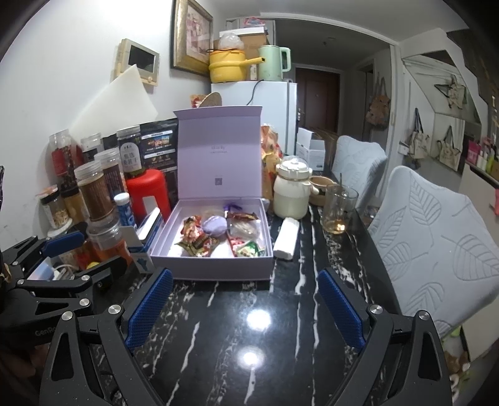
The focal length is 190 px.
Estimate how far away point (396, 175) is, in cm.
39.9
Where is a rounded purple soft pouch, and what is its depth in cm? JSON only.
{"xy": [213, 224], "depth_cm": 42.3}
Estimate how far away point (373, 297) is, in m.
0.281
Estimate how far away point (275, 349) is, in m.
0.224
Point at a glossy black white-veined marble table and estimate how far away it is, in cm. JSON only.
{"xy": [218, 343], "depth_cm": 23.2}
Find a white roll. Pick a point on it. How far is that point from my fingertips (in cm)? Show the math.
Where the fingertips would meet: at (247, 266), depth ≈ 12.9 cm
White roll: at (286, 238), depth ≈ 41.5 cm
Ahead = object depth - fingertip depth = 41.5 - 12.9 = 28.6 cm
Right of the fingertips ≈ 8.9 cm
Down from the fingertips ≈ 2.0 cm
Distance = √(ahead² + right² + down²) = √(28.6² + 8.9² + 2.0²) = 30.0 cm
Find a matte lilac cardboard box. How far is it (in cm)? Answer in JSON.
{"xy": [212, 265], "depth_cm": 31.9}
